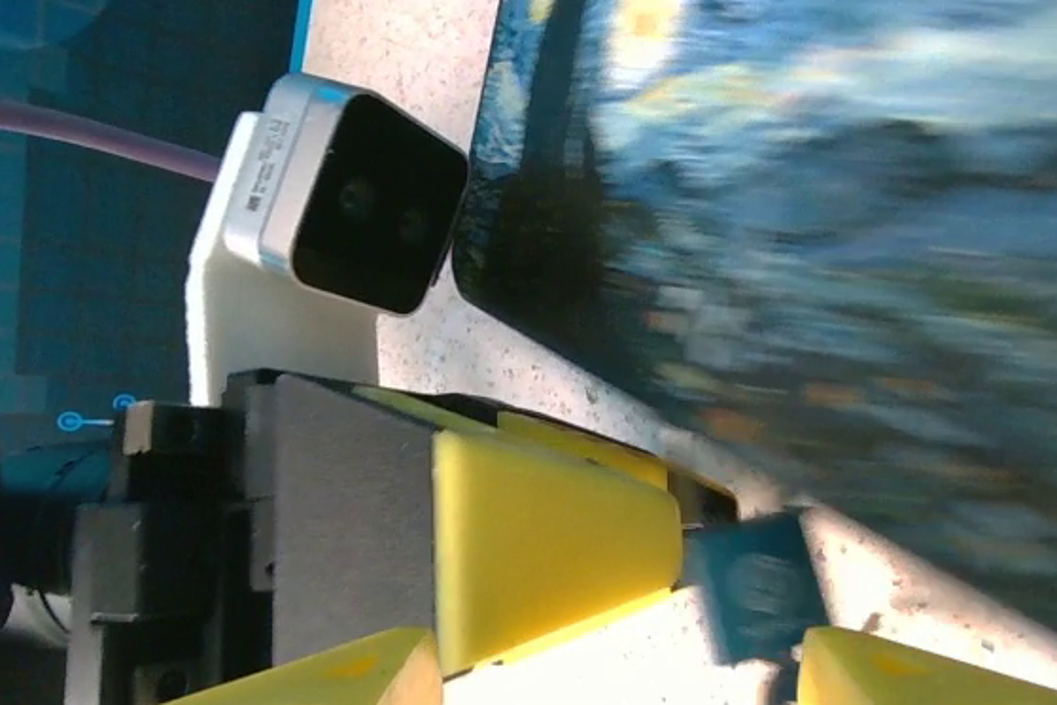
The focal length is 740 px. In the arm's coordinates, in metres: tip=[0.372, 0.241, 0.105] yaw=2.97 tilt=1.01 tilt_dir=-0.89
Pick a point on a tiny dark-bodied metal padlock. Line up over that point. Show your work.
Tiny dark-bodied metal padlock: at (757, 586)
Going straight down, the gripper lands at: (972, 592)
Offset right in the picture ≈ -0.022 m
Offset up in the picture ≈ 0.003 m
Picture right, in the arm's axes = (cos(yaw), sin(yaw)) = (cos(2.97), sin(2.97)) = (-0.985, 0.171)
Picture up, in the arm's axes = (-sin(yaw), cos(yaw)) = (-0.171, -0.985)
Move = offset right × picture right + offset up × picture up = -0.022 × (-0.985, 0.171) + 0.003 × (-0.171, -0.985) = (0.021, -0.007) m
New position = tip + move = (0.372, 0.241) + (0.021, -0.007) = (0.393, 0.234) m
Length of the move = √(0.021² + (-0.007)²) = 0.022 m
Lined up before the move (within 0.02 m)? 0.022 ≥ 0.02, so no
